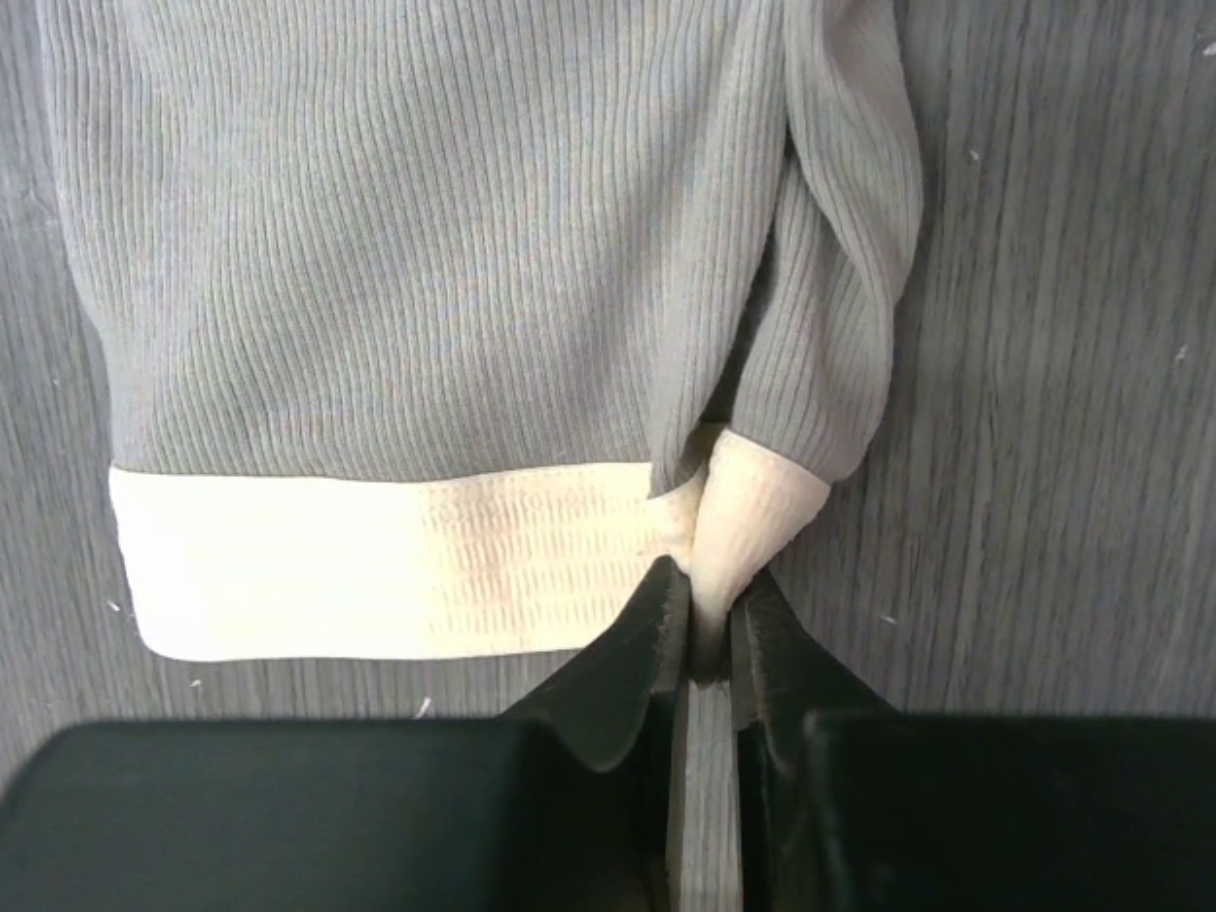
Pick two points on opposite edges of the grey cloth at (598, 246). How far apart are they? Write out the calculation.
Real size ≈ 14.4 cm
Edges: (69, 246), (913, 246)
Apparent size = 913 - 69 = 844 px
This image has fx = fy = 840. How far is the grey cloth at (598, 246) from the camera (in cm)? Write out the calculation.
Distance = focal length × real size / apparent size = 840 × 14.4 / 844 = 14.3 cm
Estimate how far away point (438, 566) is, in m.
0.15
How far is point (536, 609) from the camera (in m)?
0.15
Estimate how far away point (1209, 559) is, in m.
0.14
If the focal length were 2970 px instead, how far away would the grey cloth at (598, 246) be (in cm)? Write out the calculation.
Distance = focal length × real size / apparent size = 2970 × 14.4 / 844 = 50.7 cm
